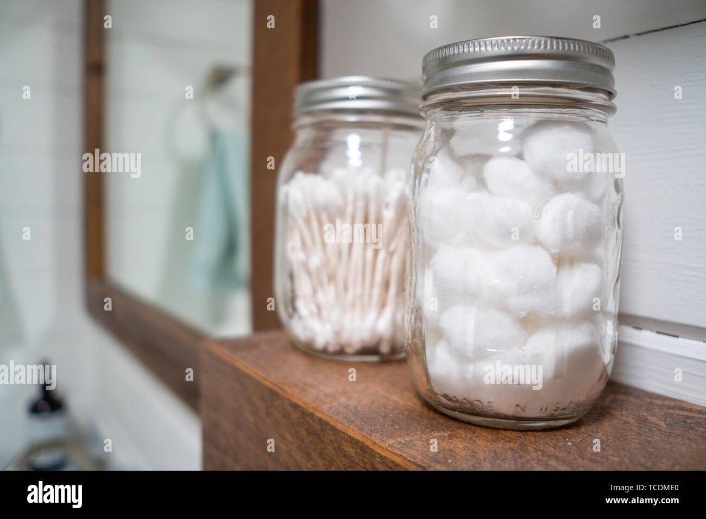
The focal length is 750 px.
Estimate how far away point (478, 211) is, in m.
0.26
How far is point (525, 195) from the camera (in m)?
0.26
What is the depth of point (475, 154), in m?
0.27
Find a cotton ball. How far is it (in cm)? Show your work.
Position in the image: (480, 330)
Edges: (439, 324), (526, 337)
Size in pixels = sqrt((526 - 439)^2 + (337 - 324)^2) = 88 px
Actual size: about 3.1 cm
Depth = focal length * actual size / size in pixels = 750 * 3.1 / 88 = 26.4 cm
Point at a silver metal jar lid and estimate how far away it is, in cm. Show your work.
Position in the image: (519, 63)
Edges: (423, 64), (613, 63)
Size in pixels = sqrt((613 - 423)^2 + (64 - 63)^2) = 190 px
Actual size: about 6.7 cm
Depth = focal length * actual size / size in pixels = 750 * 6.7 / 190 = 26.4 cm
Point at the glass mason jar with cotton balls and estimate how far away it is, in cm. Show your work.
Position in the image: (516, 232)
Edges: (508, 426), (522, 37)
Size in pixels = sqrt((522 - 508)^2 + (426 - 37)^2) = 389 px
Actual size: about 13.7 cm
Depth = focal length * actual size / size in pixels = 750 * 13.7 / 389 = 26.4 cm
